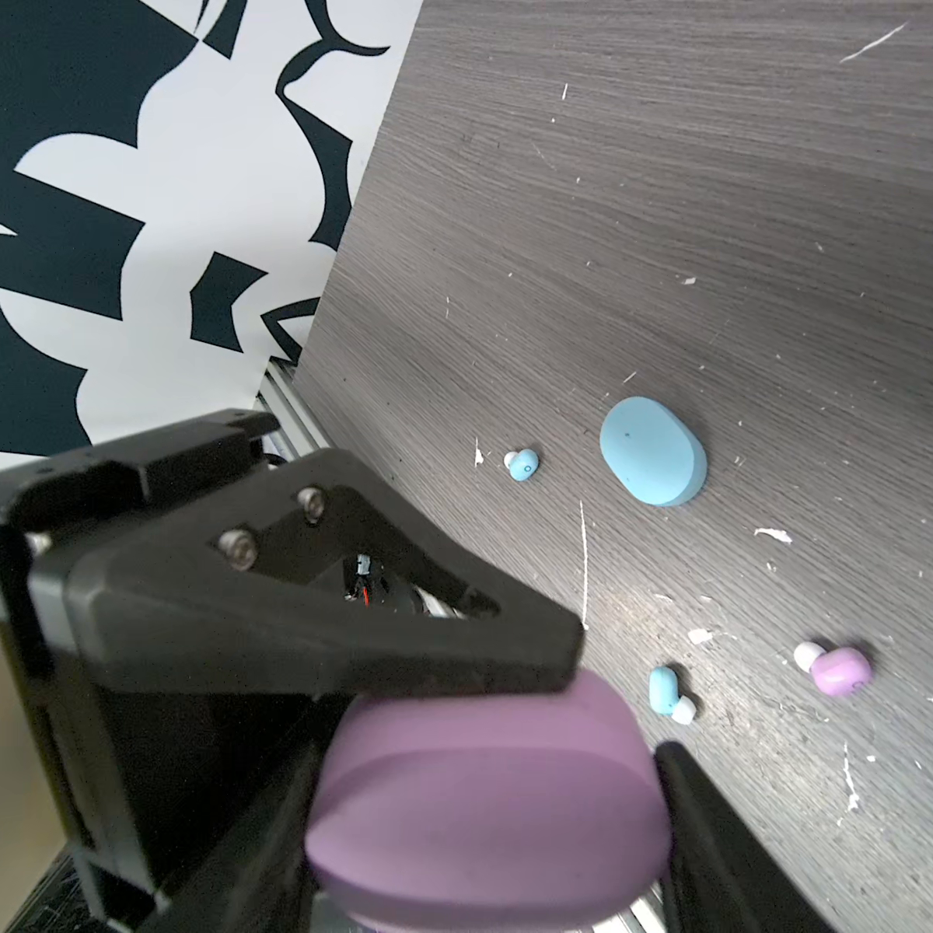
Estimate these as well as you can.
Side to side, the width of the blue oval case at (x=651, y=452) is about 43 mm.
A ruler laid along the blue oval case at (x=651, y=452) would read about 63 mm.
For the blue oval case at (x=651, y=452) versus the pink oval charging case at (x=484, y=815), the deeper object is the blue oval case.
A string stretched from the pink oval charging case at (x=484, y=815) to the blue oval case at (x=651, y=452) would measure 217 mm.
